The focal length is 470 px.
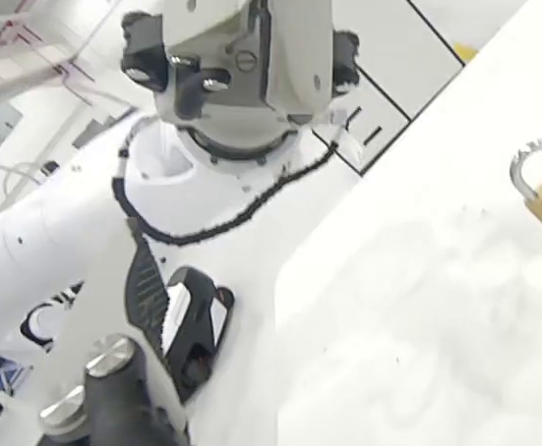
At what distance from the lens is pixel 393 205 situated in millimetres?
455

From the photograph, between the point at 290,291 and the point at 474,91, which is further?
the point at 290,291

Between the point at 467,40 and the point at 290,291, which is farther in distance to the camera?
the point at 467,40

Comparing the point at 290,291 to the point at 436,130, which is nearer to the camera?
the point at 436,130

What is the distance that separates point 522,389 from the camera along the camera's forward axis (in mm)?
230

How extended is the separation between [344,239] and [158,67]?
36.4cm

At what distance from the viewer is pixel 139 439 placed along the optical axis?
2.89 inches

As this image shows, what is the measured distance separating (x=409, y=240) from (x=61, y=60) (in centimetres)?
603.4

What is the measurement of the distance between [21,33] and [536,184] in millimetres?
6380

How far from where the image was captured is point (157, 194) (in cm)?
26.3

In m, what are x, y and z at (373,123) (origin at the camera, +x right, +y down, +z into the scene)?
(0.398, -0.397, 1.761)

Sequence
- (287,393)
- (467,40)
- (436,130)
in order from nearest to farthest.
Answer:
(287,393)
(436,130)
(467,40)

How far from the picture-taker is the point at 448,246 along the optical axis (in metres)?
0.349

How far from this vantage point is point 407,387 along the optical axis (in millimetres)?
303

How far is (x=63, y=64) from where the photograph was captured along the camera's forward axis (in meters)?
5.561

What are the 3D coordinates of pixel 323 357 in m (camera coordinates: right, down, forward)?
(0.046, 0.113, 0.411)

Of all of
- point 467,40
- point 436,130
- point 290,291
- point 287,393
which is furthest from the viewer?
point 467,40

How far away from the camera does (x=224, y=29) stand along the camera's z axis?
0.406 ft

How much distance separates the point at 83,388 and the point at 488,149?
0.373 m

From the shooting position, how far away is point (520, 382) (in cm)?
23.4

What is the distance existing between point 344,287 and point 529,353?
0.719 feet

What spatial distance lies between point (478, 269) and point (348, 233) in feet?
0.676

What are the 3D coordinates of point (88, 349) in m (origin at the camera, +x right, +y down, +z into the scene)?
(-0.032, 0.022, 0.090)
